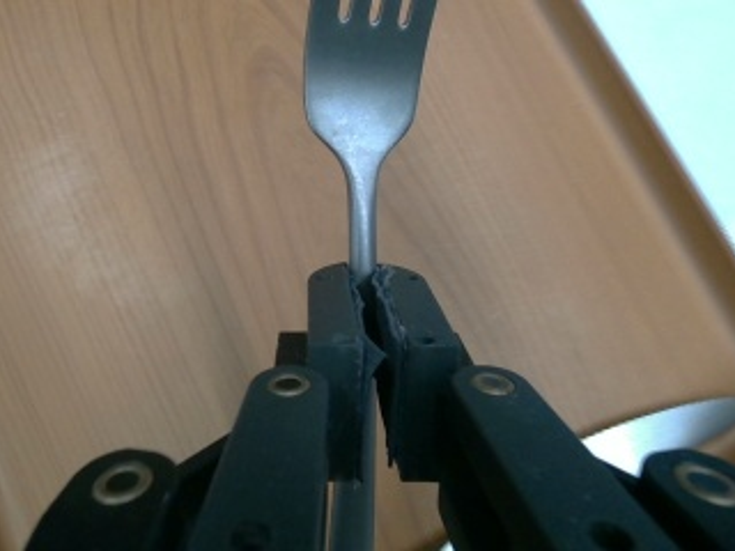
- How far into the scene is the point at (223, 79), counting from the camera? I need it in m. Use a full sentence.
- Looking through the camera, the point at (223, 79) is about 0.18m away.
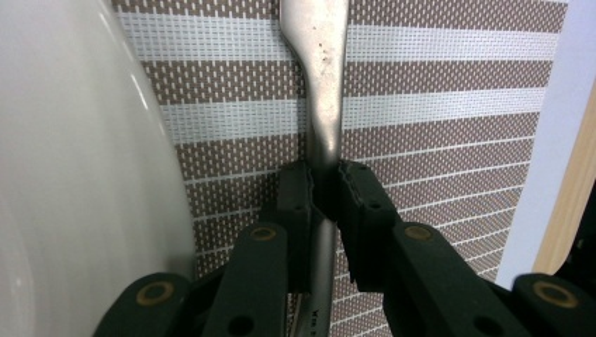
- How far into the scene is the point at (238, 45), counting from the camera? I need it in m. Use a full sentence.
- Looking through the camera, the point at (238, 45) is about 0.09m away.
